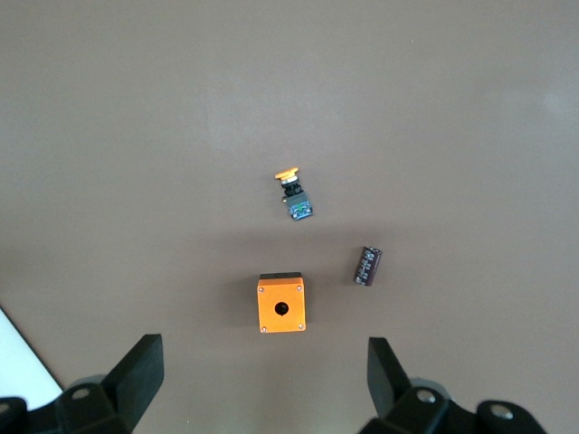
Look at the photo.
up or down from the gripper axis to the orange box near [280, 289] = down
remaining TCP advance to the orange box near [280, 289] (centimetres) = 36.8
